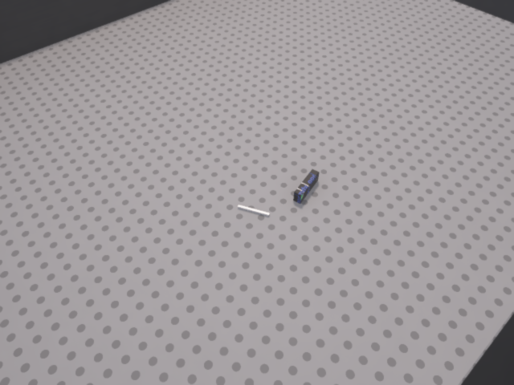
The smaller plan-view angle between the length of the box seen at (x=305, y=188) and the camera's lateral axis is 56°.
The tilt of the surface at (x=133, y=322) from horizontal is 0°.
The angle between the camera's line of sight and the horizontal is 51°.
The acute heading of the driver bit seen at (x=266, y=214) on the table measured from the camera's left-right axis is 19°.
